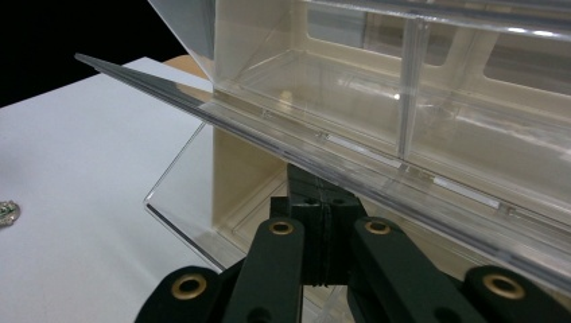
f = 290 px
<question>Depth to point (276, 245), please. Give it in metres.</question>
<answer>0.066 m</answer>
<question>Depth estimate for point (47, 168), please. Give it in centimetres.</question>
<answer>33.6 cm</answer>
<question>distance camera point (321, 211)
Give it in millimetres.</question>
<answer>84 mm</answer>
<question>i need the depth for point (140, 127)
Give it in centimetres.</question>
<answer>40.0 cm</answer>
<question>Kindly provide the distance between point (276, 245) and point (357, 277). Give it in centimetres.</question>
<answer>2.3 cm</answer>
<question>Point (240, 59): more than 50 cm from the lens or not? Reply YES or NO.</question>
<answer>NO</answer>
